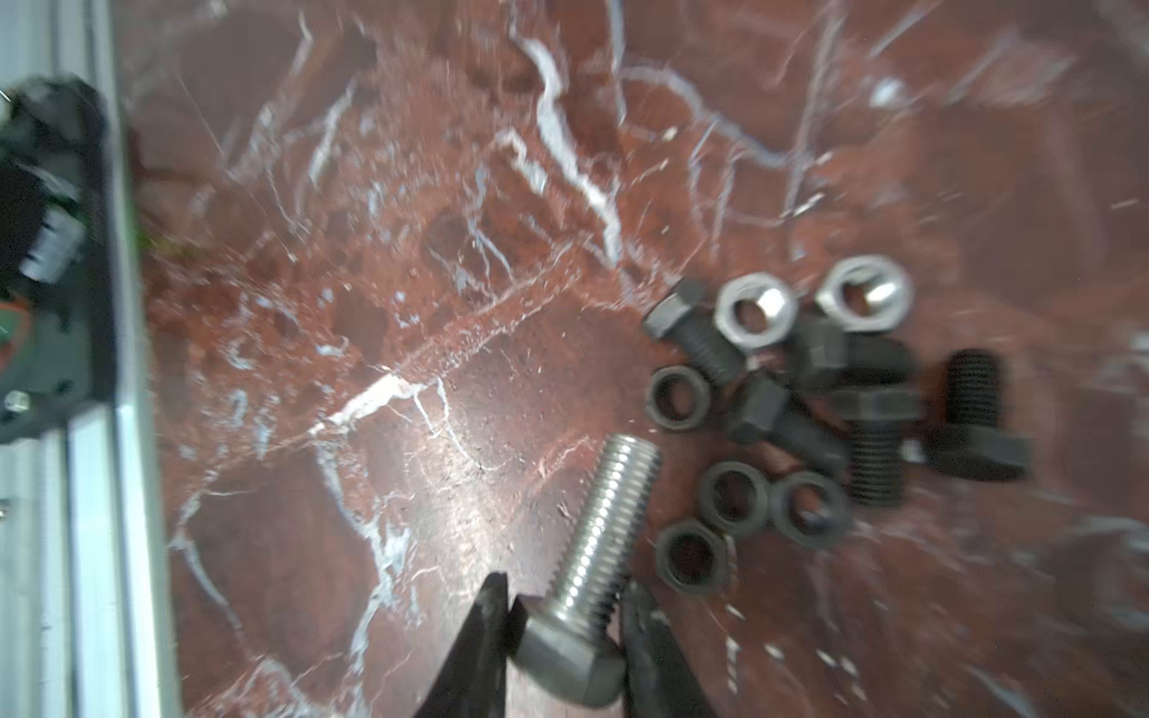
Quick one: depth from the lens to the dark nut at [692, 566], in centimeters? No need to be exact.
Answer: Roughly 13 cm from the viewpoint.
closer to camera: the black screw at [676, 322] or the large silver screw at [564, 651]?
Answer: Looks like the large silver screw.
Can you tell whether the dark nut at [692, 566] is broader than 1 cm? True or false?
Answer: True
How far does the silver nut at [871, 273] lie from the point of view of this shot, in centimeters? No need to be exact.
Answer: 13 cm, roughly.
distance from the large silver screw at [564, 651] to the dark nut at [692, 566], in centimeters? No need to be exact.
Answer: About 8 cm apart.
